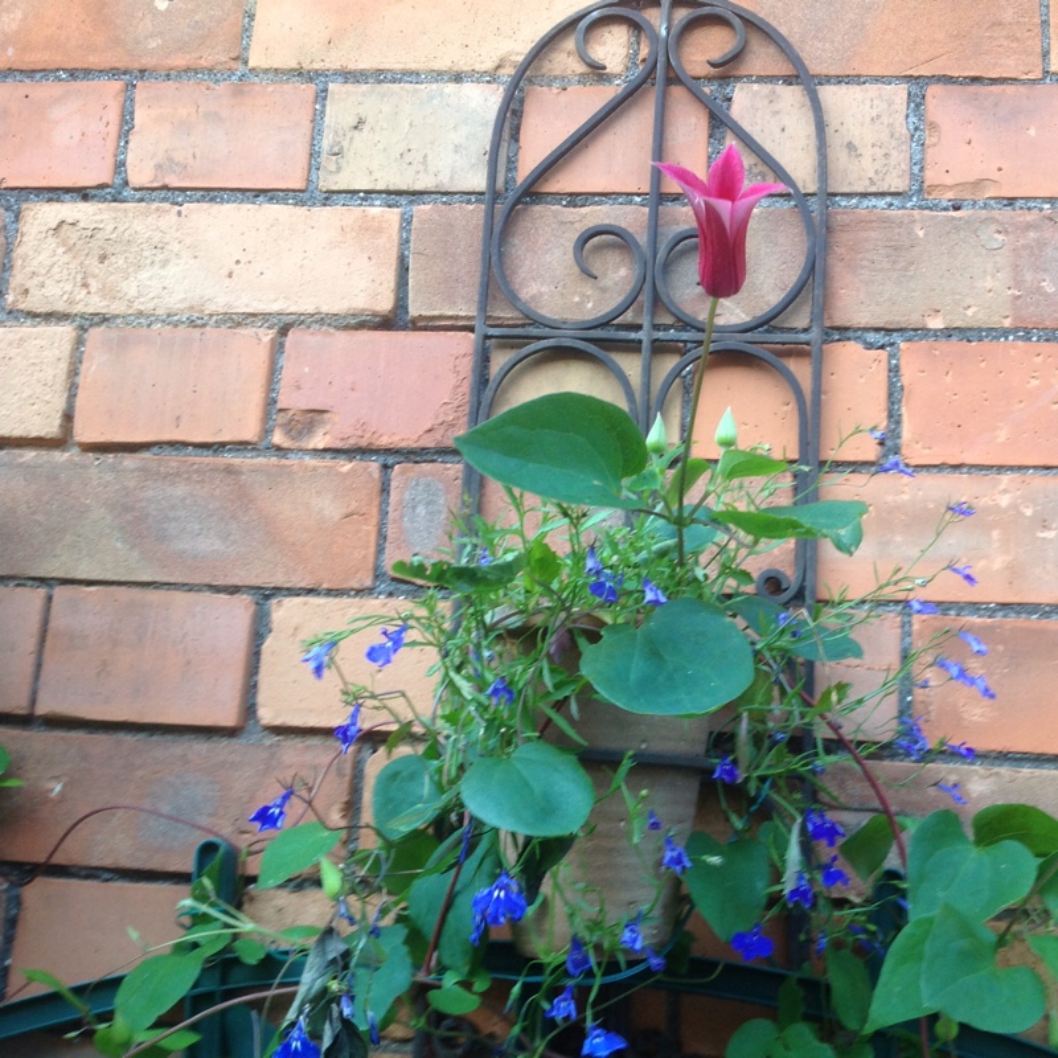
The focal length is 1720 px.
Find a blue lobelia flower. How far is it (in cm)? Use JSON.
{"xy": [497, 905], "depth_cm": 73.9}
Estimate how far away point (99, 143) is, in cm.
108.7
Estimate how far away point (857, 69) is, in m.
1.041
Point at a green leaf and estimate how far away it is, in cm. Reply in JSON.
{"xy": [560, 450], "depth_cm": 73.7}
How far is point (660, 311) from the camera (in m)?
1.009
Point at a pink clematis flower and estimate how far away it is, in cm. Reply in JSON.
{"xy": [721, 218], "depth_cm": 75.9}
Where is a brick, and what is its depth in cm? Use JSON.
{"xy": [562, 274], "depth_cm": 102.7}
